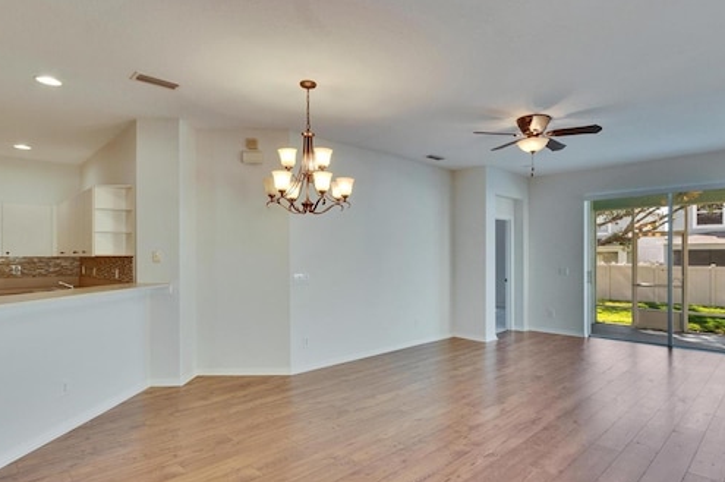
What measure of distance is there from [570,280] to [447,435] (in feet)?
16.2

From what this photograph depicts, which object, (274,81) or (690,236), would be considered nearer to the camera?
(274,81)

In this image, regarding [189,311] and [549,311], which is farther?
[549,311]

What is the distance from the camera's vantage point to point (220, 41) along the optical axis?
2.98m

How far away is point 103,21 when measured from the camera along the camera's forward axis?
9.12ft

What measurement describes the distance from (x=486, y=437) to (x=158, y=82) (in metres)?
3.92

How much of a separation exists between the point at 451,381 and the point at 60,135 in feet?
18.0

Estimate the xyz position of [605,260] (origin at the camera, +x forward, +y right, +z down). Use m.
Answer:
(6.81, 4.25, 0.34)

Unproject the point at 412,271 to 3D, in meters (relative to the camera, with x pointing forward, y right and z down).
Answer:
(6.36, 0.80, 0.49)

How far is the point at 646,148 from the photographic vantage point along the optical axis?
5.33 metres

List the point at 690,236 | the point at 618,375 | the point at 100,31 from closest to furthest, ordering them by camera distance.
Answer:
the point at 100,31 < the point at 618,375 < the point at 690,236

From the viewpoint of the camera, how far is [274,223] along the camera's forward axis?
500 cm

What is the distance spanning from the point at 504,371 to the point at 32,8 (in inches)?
203

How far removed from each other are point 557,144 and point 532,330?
4404 millimetres

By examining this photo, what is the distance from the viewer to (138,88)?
386cm

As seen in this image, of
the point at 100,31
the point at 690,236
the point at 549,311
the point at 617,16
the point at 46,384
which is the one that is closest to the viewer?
the point at 617,16

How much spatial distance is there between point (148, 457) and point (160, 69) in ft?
9.45

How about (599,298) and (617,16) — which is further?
(599,298)

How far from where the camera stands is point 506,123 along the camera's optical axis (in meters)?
4.46

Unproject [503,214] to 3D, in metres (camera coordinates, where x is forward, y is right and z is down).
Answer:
(7.45, 2.62, -0.47)

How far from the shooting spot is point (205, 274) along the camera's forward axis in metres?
4.98

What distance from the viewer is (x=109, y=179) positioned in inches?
221

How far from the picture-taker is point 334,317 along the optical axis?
17.7ft
